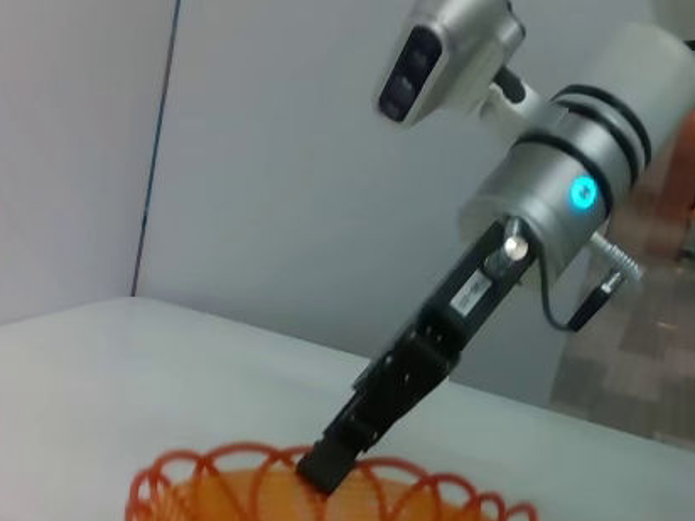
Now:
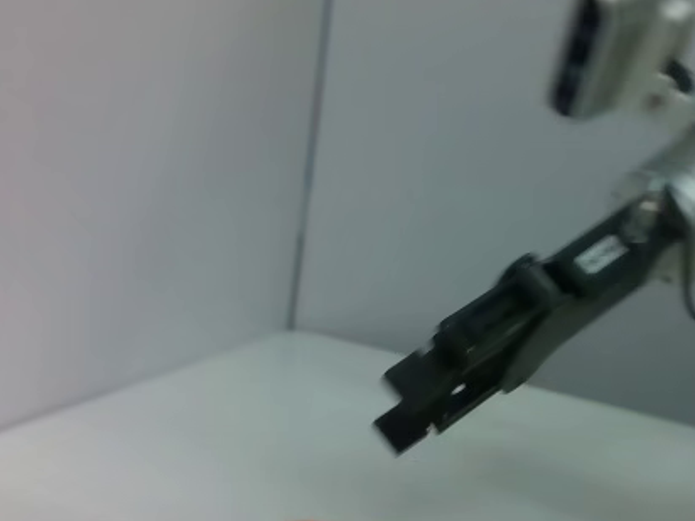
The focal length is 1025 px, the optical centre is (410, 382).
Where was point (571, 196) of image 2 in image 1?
[422, 174]
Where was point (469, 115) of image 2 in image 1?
[322, 86]
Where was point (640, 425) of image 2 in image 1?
[481, 404]
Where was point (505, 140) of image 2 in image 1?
[358, 114]
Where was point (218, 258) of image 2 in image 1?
[49, 217]
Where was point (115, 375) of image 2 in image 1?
out of view
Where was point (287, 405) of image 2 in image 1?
[118, 371]
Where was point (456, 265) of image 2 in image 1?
[306, 239]
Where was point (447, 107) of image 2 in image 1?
[300, 76]
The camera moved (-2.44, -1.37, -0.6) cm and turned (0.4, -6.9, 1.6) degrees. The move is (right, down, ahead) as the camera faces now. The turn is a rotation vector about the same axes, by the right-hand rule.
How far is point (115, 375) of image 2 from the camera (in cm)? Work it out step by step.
Same point in image 1: out of view, so can't triangulate
Depth ≈ 66.0 cm
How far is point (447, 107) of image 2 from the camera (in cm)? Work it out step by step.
Same point in image 1: (300, 76)
Lens distortion: small
Corrected for the turn = (300, 76) rotated by (-0.4, 6.9, -1.6) degrees = (416, 87)
Shift in x = 416 − 447 = -31 px
Pixels from centre = 416 − 410 = 6 px
Depth = (focal length × move right − pixels from centre × move ahead) / shift = (1025 × (-2.44) − 6 × (-0.6)) / (-31) = (-2501 − (-3.6)) / (-31) = -2497.4 / (-31) = 80.6 cm
